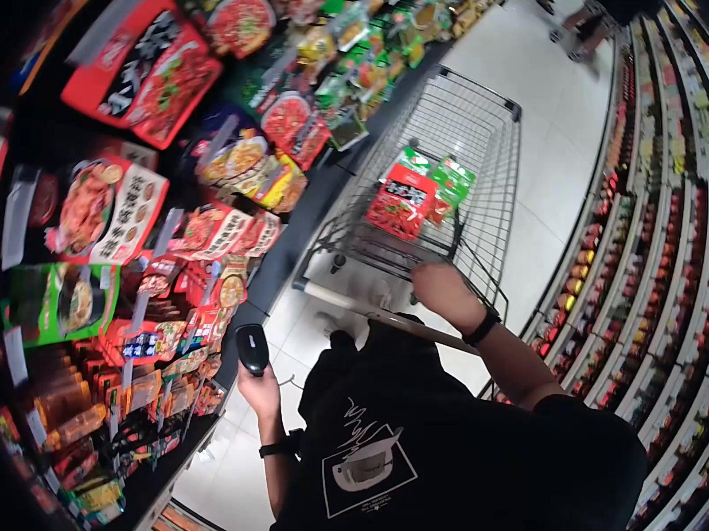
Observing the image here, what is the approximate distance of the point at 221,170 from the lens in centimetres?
56.5

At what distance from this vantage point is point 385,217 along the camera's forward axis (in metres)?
1.04

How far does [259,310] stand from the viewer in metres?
1.43

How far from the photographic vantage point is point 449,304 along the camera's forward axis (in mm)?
451

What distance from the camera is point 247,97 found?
48.1 cm

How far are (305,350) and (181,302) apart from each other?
888 mm

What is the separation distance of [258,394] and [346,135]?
42.05 inches

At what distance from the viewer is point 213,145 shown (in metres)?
0.40

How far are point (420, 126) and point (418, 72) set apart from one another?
0.51m

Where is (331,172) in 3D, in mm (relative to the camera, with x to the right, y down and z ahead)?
(-127, -495, 1389)

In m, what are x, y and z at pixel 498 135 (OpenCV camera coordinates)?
(0.566, -0.530, 0.892)

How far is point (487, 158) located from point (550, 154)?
1.11 metres

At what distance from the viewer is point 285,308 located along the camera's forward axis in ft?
4.81

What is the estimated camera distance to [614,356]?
2.500 feet

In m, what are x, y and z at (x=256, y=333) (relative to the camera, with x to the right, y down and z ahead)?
(-0.200, 0.137, 0.517)

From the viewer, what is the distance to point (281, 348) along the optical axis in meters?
1.52

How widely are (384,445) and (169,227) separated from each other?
494 mm
